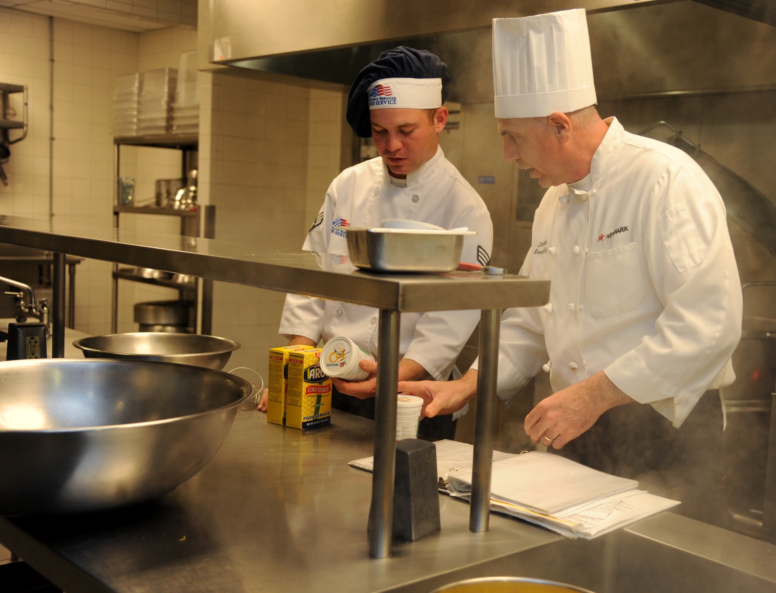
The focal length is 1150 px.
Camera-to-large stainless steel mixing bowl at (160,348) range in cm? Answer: 285 cm.
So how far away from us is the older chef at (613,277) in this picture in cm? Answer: 273 cm.
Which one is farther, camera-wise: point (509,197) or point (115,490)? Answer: Point (509,197).
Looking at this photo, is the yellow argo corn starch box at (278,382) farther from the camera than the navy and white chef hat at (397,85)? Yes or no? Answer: No.
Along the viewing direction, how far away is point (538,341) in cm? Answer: 294 cm.
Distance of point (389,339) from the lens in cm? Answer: 190 cm.
